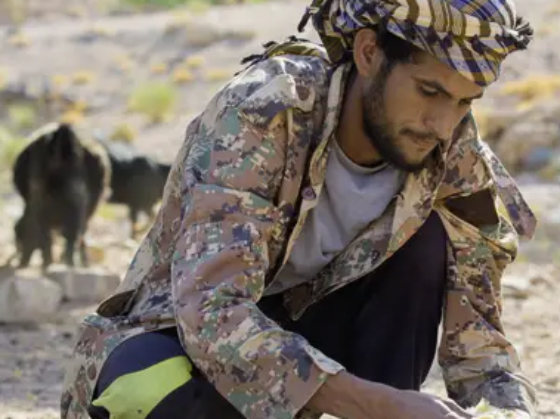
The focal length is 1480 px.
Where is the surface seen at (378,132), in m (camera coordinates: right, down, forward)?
(0.20, -0.15, 2.96)

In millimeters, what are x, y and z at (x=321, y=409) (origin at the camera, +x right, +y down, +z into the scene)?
(77, 371, 2743)

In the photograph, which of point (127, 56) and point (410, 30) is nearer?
point (410, 30)

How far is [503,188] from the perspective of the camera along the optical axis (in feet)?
10.8

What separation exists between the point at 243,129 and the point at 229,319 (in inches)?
15.3

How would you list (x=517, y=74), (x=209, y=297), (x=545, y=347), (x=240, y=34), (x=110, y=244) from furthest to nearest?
(x=240, y=34) → (x=517, y=74) → (x=110, y=244) → (x=545, y=347) → (x=209, y=297)

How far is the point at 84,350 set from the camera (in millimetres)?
3082

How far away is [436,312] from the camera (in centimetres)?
324

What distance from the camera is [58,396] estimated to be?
5.46 metres

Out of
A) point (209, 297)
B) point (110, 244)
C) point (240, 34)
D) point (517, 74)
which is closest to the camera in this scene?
point (209, 297)

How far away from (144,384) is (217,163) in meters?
0.46

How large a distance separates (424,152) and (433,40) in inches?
9.7

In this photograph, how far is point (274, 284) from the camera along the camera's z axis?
320 cm

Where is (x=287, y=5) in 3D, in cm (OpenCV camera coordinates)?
(16, -440, 3195)

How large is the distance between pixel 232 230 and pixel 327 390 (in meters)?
0.36

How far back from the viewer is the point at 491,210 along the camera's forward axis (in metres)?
3.26

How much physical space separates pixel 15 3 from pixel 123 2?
122 inches

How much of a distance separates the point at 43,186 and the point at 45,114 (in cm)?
1605

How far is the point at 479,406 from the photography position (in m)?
2.80

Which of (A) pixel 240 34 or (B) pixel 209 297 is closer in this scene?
(B) pixel 209 297

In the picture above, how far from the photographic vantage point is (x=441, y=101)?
9.51ft

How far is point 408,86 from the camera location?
9.48 ft

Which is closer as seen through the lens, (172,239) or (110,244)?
(172,239)
